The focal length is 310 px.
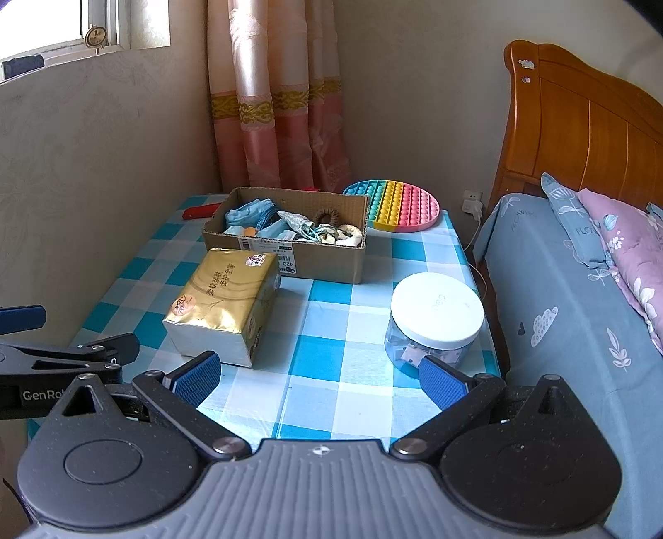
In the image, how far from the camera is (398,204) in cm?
58.1

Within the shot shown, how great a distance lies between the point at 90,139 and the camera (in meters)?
0.32

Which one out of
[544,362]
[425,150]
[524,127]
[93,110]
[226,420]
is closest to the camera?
[226,420]

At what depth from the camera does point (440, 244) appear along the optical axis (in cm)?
50.6

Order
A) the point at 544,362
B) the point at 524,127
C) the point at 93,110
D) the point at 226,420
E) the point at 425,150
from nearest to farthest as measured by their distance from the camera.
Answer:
the point at 226,420
the point at 93,110
the point at 544,362
the point at 524,127
the point at 425,150

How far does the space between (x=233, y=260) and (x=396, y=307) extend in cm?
20.2

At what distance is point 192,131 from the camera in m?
0.60

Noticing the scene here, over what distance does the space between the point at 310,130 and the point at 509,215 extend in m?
0.72

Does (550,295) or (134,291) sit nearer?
(134,291)

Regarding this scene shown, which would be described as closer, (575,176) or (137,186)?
(137,186)

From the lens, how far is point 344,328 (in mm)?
367

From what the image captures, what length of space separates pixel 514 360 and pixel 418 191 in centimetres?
57.0

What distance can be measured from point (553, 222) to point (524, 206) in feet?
0.40

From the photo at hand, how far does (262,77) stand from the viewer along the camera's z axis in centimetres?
52.2

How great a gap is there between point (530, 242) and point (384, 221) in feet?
1.85

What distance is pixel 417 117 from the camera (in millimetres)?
1038

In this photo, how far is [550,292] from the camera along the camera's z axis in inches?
24.97

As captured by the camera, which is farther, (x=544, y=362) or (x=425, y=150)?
(x=425, y=150)

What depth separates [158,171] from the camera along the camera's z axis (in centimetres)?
51.7

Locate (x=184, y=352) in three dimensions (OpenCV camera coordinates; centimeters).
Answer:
(-15.9, 7.8, 32.7)

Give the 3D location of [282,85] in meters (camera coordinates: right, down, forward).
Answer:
(-0.092, -0.462, 0.602)

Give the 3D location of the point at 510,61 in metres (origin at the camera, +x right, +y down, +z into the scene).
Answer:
(0.690, -0.821, 0.744)

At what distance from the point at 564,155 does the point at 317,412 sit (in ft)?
4.06
